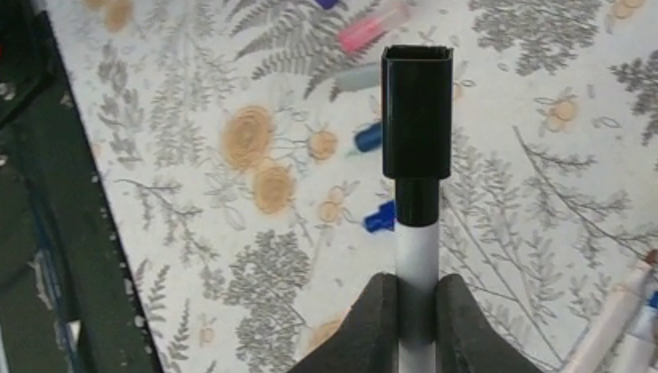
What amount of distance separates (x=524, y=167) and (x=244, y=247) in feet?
0.557

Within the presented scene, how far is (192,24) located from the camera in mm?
478

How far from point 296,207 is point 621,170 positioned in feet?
0.580

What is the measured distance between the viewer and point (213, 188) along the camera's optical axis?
43.0 cm

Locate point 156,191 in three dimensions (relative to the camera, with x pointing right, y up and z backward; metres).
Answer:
(-0.108, -0.003, -0.458)

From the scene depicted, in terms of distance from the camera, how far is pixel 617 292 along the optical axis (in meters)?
0.268

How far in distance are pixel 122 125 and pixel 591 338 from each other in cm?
34.8

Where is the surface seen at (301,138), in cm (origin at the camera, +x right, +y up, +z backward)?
(-1.4, 2.7, -39.9)

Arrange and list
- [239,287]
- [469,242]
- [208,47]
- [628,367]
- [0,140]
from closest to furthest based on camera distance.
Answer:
[628,367]
[469,242]
[239,287]
[208,47]
[0,140]

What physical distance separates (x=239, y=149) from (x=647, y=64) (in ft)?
0.775

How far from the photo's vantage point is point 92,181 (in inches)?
19.54

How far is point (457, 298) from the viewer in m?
0.125

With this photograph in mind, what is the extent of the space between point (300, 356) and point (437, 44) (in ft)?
0.584

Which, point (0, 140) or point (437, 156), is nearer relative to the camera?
point (437, 156)

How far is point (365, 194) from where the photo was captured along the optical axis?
1.195 feet

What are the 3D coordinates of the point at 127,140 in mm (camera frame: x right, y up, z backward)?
(-133, 31, -488)

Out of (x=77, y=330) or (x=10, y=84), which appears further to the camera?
(x=10, y=84)

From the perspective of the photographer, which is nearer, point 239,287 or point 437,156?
point 437,156

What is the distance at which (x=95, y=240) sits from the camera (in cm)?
48.0

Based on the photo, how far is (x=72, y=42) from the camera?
55.3 centimetres

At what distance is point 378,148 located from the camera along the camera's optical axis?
0.367 m

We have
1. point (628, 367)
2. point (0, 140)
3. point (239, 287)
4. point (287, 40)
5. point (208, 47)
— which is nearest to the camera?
point (628, 367)

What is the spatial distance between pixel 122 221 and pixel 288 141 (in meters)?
0.138
